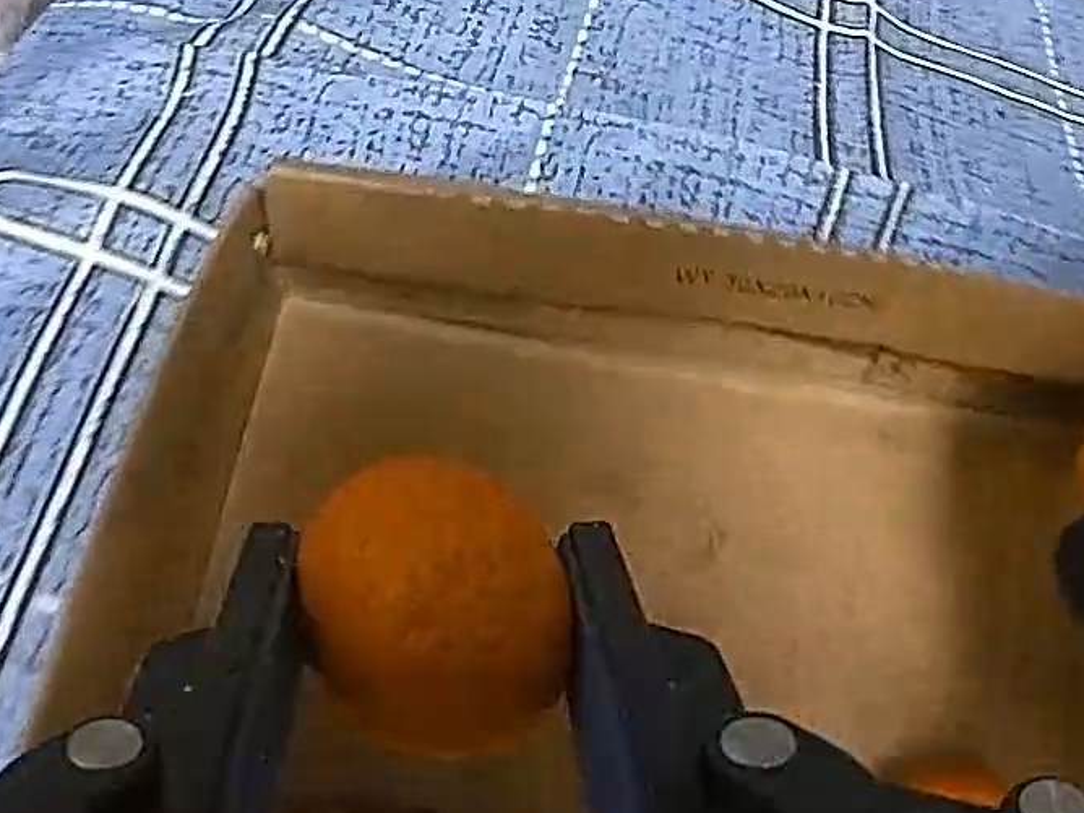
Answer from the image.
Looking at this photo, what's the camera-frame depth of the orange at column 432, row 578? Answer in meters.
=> The camera is 0.101 meters from the orange at column 432, row 578.
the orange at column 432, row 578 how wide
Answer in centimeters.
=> Looks like 2.8 centimeters.
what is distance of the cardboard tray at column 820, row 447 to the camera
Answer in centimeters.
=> It's about 19.4 centimeters away.
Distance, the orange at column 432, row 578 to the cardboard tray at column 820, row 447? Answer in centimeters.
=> About 12.3 centimeters apart.
